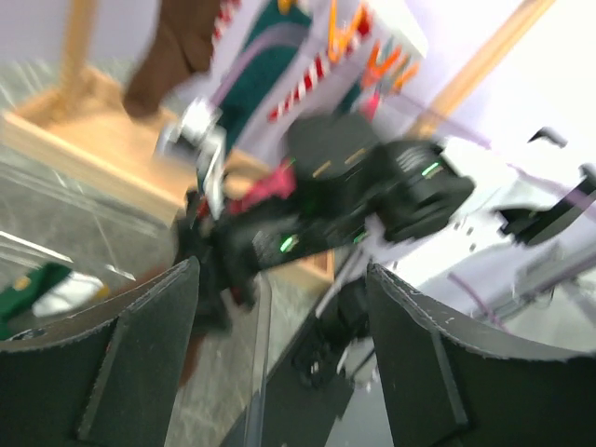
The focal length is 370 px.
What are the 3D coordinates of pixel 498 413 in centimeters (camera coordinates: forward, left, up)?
(5.6, -3.2, -2.9)

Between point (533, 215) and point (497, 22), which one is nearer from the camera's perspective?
point (533, 215)

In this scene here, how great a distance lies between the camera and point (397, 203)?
0.945 ft

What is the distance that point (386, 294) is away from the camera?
0.115 m

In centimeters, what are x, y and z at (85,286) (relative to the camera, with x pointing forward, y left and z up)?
(42.5, 24.8, -7.1)

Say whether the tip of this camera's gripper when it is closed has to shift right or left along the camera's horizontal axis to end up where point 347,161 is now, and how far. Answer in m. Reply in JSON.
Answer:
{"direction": "right", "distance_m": 0.037}

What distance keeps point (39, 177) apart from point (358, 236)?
0.503m

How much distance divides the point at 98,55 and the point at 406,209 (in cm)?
82.3

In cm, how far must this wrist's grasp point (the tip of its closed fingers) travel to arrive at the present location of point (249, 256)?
13.5

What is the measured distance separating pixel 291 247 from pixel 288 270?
0.378 m

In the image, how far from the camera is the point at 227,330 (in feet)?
0.966

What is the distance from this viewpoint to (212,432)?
0.442 metres

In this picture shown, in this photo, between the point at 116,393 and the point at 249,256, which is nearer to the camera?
the point at 116,393

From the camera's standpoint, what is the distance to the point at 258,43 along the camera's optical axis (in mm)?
395

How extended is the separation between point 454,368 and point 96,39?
3.083 ft

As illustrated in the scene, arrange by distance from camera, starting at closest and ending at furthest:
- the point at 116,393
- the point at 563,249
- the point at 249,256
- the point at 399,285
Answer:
1. the point at 116,393
2. the point at 399,285
3. the point at 249,256
4. the point at 563,249

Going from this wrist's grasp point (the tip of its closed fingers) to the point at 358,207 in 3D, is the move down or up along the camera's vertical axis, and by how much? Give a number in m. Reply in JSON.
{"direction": "up", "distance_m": 0.032}

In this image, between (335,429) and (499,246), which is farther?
(335,429)

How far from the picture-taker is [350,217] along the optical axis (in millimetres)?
274

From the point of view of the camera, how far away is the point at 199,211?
266 millimetres

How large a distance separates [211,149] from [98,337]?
214mm

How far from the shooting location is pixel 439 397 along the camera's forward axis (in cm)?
7.3

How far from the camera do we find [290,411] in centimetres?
51.1

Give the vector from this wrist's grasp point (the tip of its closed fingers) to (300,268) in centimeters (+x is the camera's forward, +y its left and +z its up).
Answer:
(50.2, -1.2, -5.8)

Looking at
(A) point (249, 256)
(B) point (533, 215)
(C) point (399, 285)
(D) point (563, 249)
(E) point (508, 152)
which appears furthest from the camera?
(D) point (563, 249)

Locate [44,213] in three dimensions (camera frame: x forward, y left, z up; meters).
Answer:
(0.504, 0.353, 0.017)

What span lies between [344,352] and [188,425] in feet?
0.901
